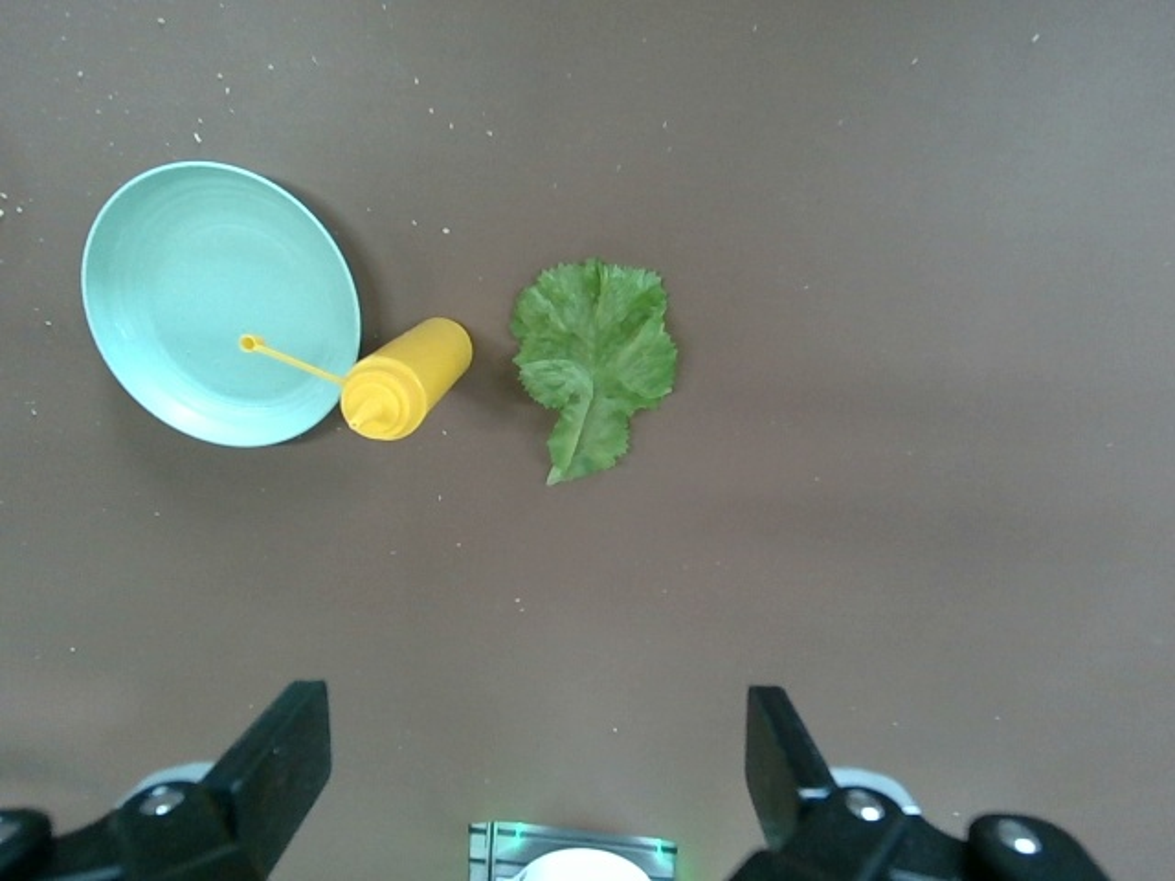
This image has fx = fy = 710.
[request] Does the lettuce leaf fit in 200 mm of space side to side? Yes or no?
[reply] Yes.
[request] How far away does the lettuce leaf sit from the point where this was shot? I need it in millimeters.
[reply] Close to 507 mm.
